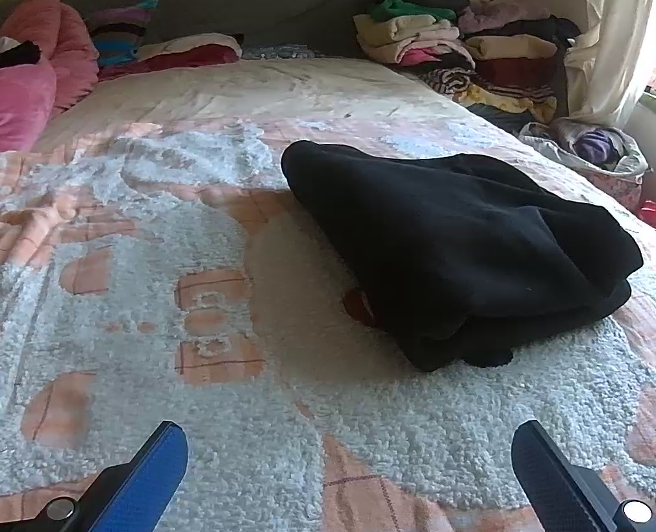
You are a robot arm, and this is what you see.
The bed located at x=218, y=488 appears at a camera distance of fourteen centimetres.
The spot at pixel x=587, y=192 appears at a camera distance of forty-nine centimetres.
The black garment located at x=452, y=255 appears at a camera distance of nineteen centimetres.
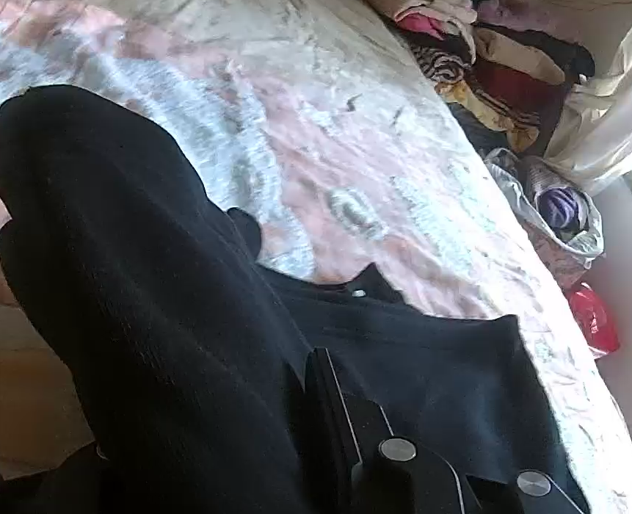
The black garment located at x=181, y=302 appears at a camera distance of nine centimetres.
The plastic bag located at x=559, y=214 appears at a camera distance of one hundred forty centimetres.
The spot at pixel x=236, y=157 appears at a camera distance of thirty-six centimetres.
